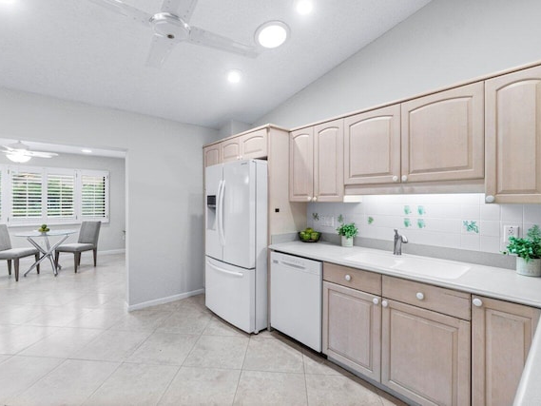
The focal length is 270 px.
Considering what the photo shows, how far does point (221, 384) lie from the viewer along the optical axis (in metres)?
1.98

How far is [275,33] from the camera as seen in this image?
1922 millimetres

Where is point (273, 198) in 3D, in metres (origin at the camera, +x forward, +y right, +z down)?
(2.82, 0.03, -0.05)

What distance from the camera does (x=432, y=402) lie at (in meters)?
1.64

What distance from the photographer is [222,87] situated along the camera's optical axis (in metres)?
2.94

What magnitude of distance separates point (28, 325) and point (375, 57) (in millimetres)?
4537

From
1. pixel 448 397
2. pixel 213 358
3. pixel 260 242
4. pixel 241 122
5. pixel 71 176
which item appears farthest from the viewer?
pixel 71 176

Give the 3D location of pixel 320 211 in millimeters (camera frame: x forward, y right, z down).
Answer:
(3066, 573, 98)

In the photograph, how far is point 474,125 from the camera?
5.70 feet

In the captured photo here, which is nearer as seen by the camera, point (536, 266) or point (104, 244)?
point (536, 266)

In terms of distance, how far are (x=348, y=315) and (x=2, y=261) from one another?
279 inches

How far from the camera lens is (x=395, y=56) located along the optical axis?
8.01 feet

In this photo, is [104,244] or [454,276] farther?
[104,244]

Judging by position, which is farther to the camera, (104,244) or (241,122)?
(104,244)

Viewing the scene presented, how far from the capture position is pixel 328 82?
2927 millimetres

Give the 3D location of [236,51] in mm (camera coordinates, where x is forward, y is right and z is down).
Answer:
(1605, -209, -915)

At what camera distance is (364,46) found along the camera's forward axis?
2626 millimetres

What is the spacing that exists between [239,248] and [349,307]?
47.3 inches

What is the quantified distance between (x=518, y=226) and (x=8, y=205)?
8094mm

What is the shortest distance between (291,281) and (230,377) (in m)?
0.91

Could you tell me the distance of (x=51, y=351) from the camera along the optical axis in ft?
7.73

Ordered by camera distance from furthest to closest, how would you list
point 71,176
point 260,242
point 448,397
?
point 71,176 > point 260,242 > point 448,397

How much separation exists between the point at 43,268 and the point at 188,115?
459 cm
